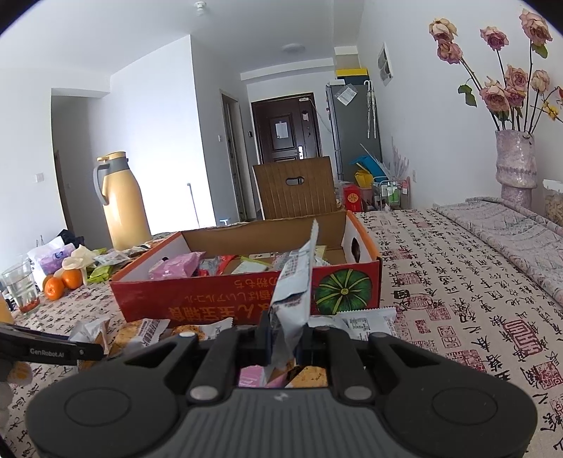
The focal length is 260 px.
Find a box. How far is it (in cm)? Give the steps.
Position in the image: (292, 188)
Edge pixels: (258, 193), (334, 183)
Size in pixels = sqrt((334 - 258)^2 + (193 - 183)^2) = 77 px
Physical size: about 37.2 cm
Distance = focal length * physical size / size in pixels = 260 * 37.2 / 77 = 125.6 cm
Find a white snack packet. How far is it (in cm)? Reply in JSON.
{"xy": [290, 305], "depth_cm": 11.4}
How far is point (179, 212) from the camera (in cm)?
289.9
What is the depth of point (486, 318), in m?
0.211
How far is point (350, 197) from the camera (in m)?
1.860
